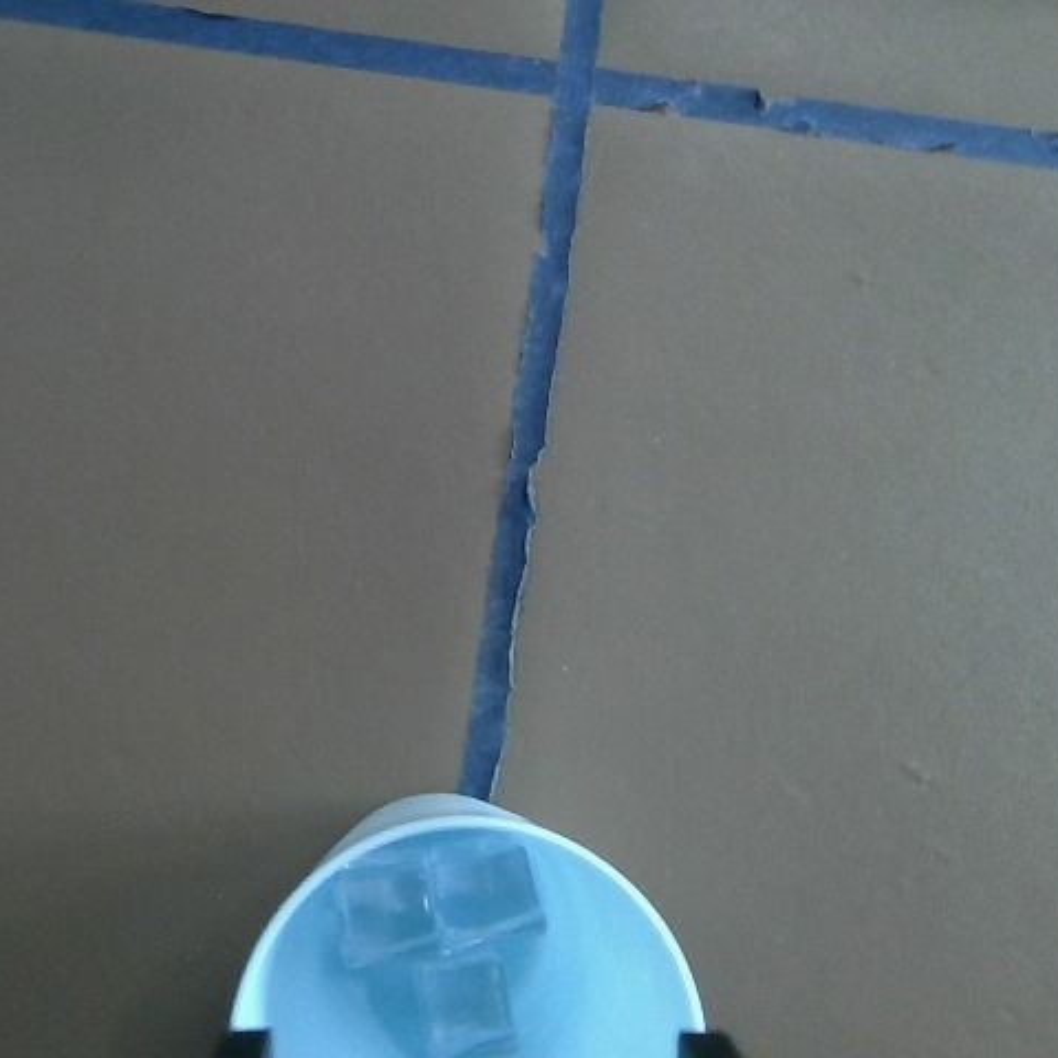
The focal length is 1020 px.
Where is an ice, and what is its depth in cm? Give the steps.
Position in the image: (463, 1003)
Edges: (421, 1015), (508, 1001)
Span in pixels = √((508 - 421)² + (1015 - 1001)²) = 88 px
Real span ≈ 2.0 cm
Distance = focal length · real span / span in pixels = 1020 · 2.0 / 88 = 23.2 cm
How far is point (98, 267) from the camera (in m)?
0.257
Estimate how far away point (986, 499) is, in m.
0.257
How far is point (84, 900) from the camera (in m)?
0.245
